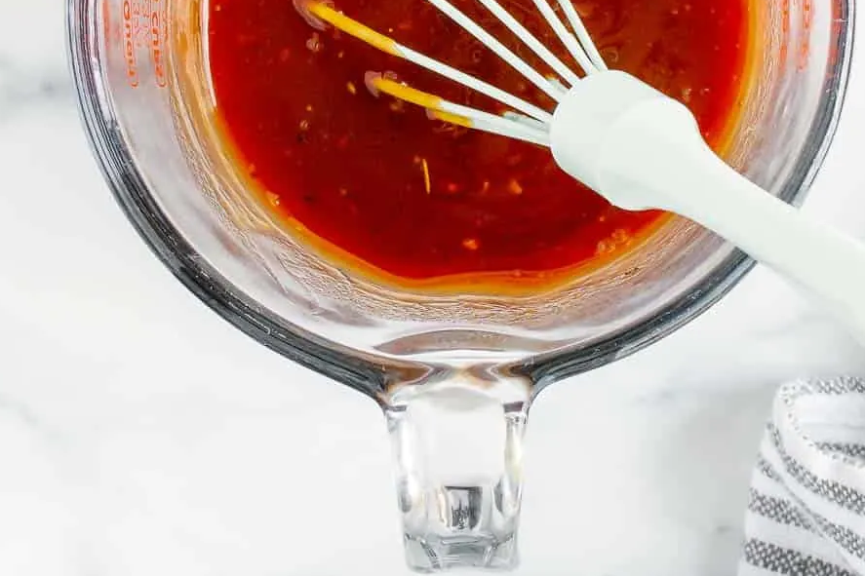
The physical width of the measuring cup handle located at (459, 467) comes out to 2.3 centimetres.
